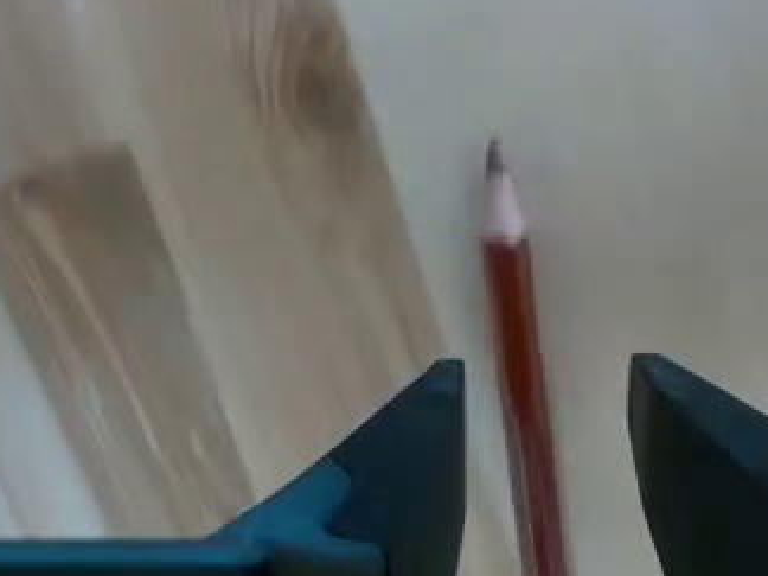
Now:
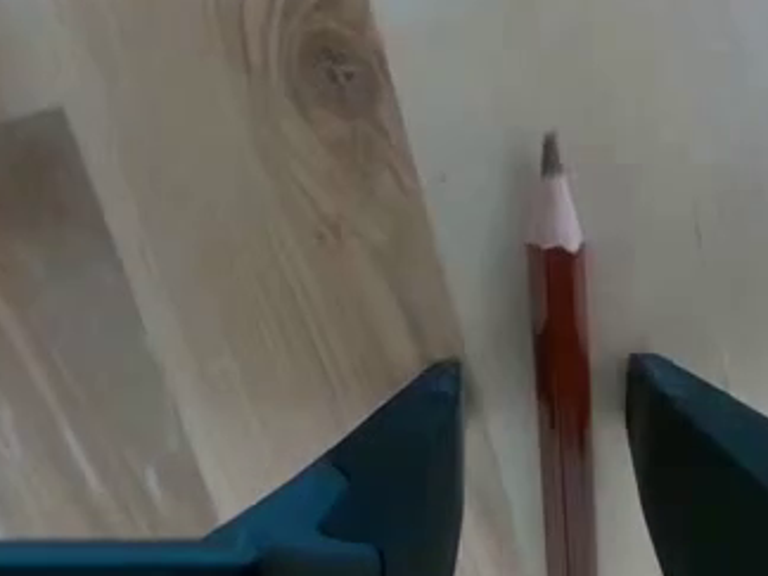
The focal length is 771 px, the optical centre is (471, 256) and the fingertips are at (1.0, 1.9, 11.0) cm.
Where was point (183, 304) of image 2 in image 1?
[218, 298]
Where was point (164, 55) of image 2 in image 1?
[198, 95]
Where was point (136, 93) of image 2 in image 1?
[178, 126]
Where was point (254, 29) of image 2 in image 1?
[262, 71]
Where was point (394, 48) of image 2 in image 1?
[367, 78]
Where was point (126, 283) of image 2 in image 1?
[177, 282]
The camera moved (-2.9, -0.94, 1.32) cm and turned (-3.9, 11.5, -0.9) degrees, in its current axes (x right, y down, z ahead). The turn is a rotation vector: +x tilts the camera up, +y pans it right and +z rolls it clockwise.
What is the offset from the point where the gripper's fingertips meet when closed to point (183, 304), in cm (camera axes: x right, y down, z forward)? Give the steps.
Same point in image 1: (218, 298)
Lens distortion: small
Corrected for the turn = (218, 298) rotated by (3.9, -11.5, 0.9) degrees = (32, 241)
Shift in x = 32 - 183 = -151 px
Pixels from centre = 32 - 471 = -439 px
Depth = (focal length × move right - pixels from centre × move ahead) / shift = (771 × (-2.9) - (-439) × 1.32) / (-151) = (-2235.9 - (-579.48)) / (-151) = -1656.42 / (-151) = 11.0 cm
Right of the camera = (x - centre x) × depth / focal length = (183 - 471) × 11.0 / 771 = -4.1 cm
Down from the camera = (y - centre y) × depth / focal length = (304 - 256) × 11.0 / 771 = 0.7 cm
From the fingertips = (right, down, depth) - fingertips = (-4.1, 0.7, 11.0) - (1.0, 1.9, 11.0) = (-5.1, -1.2, 0.0) cm
If I closed now, would that point be between the fingertips? no
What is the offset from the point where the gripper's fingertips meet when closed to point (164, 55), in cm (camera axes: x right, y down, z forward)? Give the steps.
Same point in image 1: (198, 95)
Lens distortion: small
Corrected for the turn = (198, 95) rotated by (3.9, -11.5, 0.9) degrees = (4, 14)
Shift in x = 4 - 164 = -160 px
Pixels from centre = 4 - 471 = -467 px
Depth = (focal length × move right - pixels from centre × move ahead) / shift = (771 × (-2.9) - (-467) × 1.32) / (-160) = (-2235.9 - (-616.44)) / (-160) = -1619.46 / (-160) = 10.1 cm
Right of the camera = (x - centre x) × depth / focal length = (164 - 471) × 10.1 / 771 = -4.0 cm
Down from the camera = (y - centre y) × depth / focal length = (55 - 256) × 10.1 / 771 = -2.6 cm
From the fingertips = (right, down, depth) - fingertips = (-4.0, -2.6, 10.1) - (1.0, 1.9, 11.0) = (-5.0, -4.5, -0.9) cm
If I closed now, would that point be between the fingertips? no
